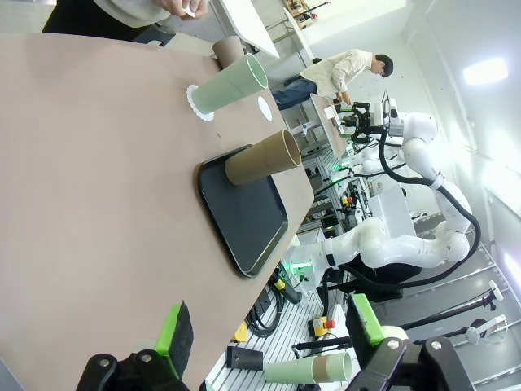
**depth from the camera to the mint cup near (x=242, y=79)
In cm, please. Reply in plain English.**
The mint cup near (x=242, y=79) has a depth from the camera of 57.7 cm.

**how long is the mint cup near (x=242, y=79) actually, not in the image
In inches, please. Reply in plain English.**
Measured along its longest side, the mint cup near (x=242, y=79) is about 6.9 in.

